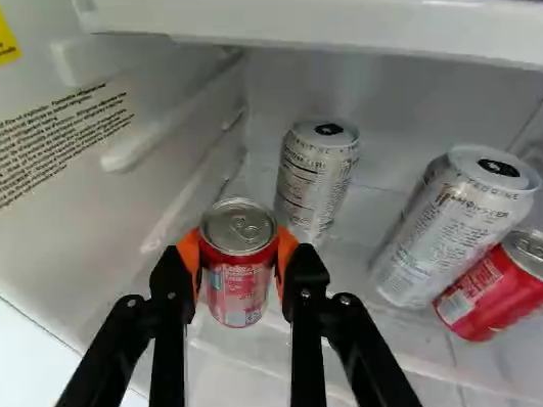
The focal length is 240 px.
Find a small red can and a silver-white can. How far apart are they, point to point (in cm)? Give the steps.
Small red can: pixel (236, 228), depth ≈ 14.6 cm
Silver-white can: pixel (472, 194), depth ≈ 15.8 cm
Offset in the image plane ≈ 15.7 cm
Depth offset = 15.8 − 14.6 = 1.2 cm
Distance = √(offset in the image plane² + depth offset²) = √(15.7² + 1.2²) = 15.7 cm
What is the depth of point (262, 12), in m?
0.090
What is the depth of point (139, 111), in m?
0.167
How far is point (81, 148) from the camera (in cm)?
13.0
